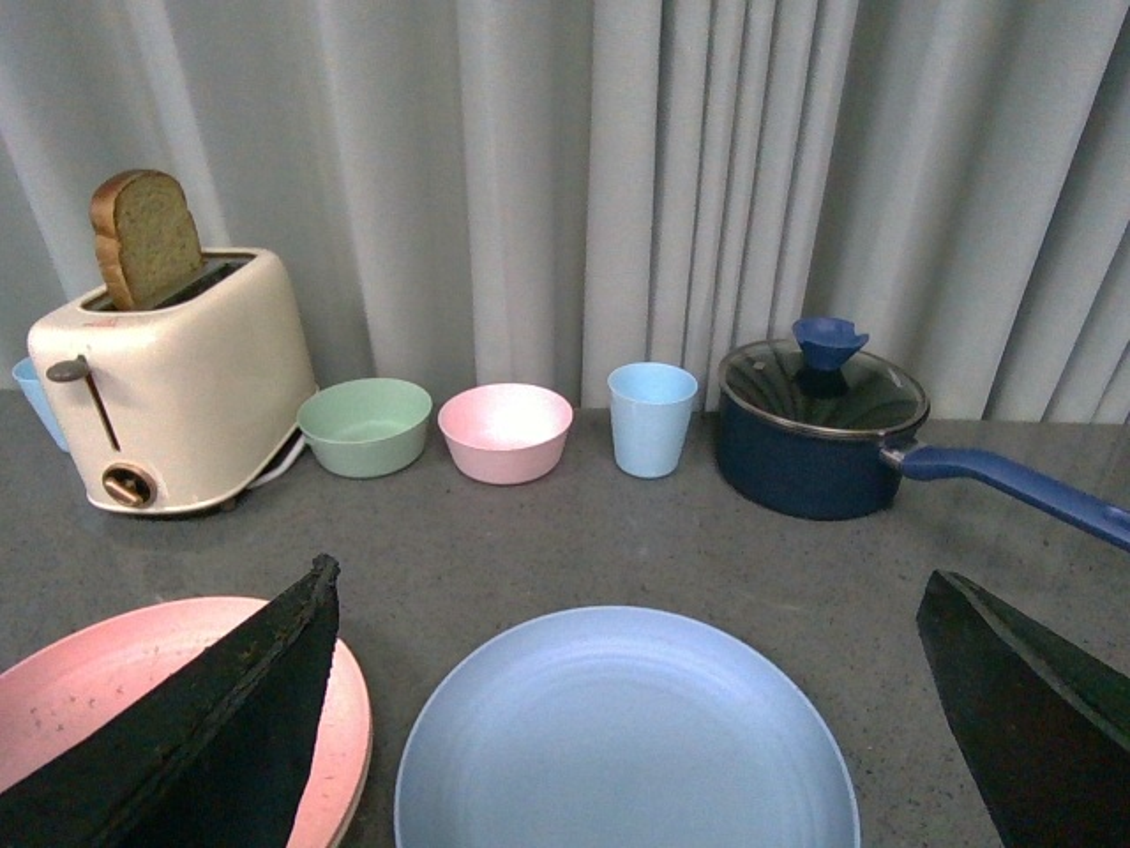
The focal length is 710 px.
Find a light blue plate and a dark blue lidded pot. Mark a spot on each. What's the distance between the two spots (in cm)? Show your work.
Light blue plate: at (627, 744), depth ~ 38.3 cm
Dark blue lidded pot: at (821, 430), depth ~ 51.9 cm
Difference across the image ~ 23.2 cm
Depth difference = 51.9 - 38.3 = 13.6 cm
Straight-line distance = sqrt(difference across the image**2 + depth difference**2) = sqrt(23.2**2 + 13.6**2) = 26.9 cm
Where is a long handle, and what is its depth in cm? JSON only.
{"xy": [1024, 490], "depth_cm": 44.9}
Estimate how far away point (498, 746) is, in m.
0.38
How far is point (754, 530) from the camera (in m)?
0.55
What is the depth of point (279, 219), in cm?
66.0
